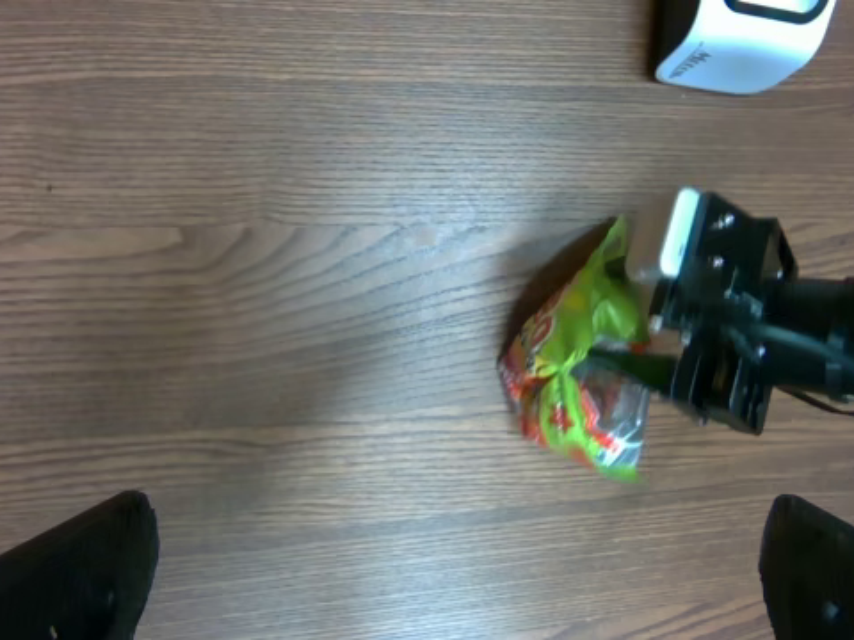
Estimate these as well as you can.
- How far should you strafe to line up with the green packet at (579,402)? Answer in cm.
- Something like 7.4 centimetres right.
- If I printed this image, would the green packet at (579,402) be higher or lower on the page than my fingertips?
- The green packet at (579,402) is higher in the image.
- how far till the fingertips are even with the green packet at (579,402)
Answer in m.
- 0.212 metres.
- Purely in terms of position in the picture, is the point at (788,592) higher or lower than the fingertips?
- The point at (788,592) is lower in the picture.
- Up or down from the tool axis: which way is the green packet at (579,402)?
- The gripper should go down.
